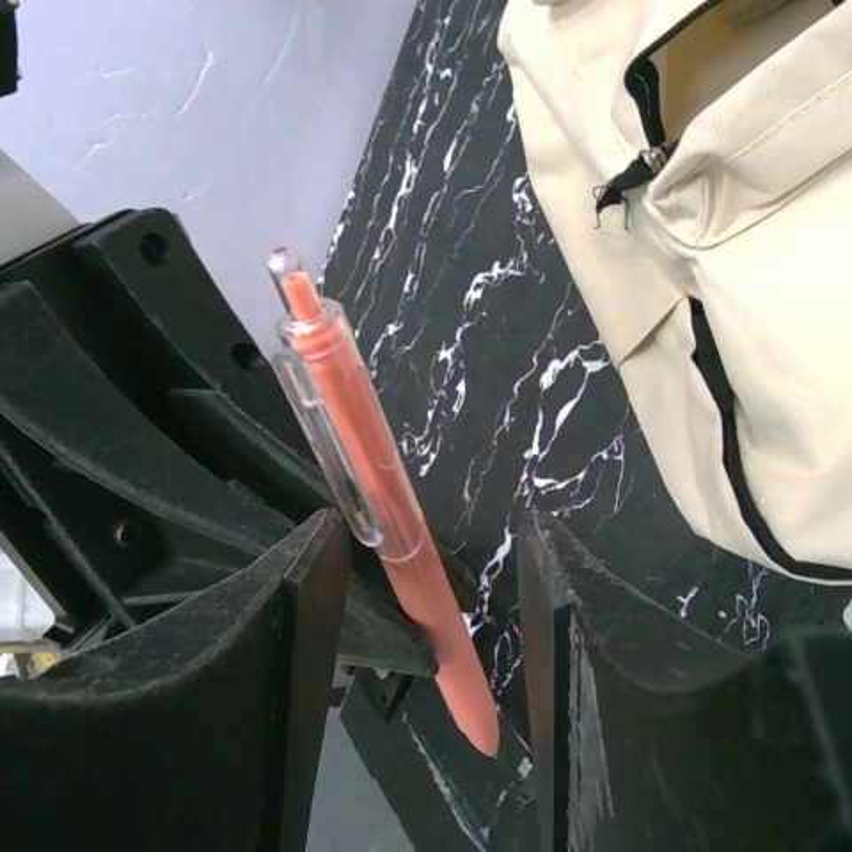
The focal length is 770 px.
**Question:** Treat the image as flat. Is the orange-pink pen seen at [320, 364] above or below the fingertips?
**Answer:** above

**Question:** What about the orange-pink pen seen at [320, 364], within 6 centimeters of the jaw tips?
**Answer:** yes

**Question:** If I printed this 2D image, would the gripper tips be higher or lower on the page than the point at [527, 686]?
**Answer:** higher

